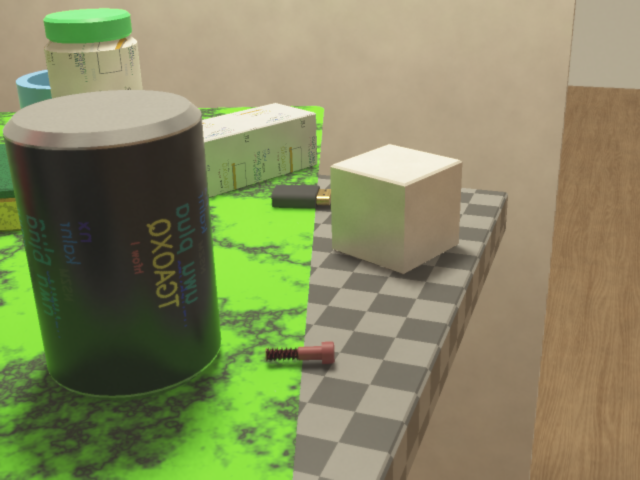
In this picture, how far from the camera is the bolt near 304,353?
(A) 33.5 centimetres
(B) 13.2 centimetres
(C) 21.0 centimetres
A
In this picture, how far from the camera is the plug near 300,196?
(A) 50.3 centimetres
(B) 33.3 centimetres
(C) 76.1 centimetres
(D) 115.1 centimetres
A
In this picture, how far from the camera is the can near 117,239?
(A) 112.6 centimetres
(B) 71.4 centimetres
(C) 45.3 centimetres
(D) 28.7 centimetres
D
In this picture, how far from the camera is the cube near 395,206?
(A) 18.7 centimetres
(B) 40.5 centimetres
B
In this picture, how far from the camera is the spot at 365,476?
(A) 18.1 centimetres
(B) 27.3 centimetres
B
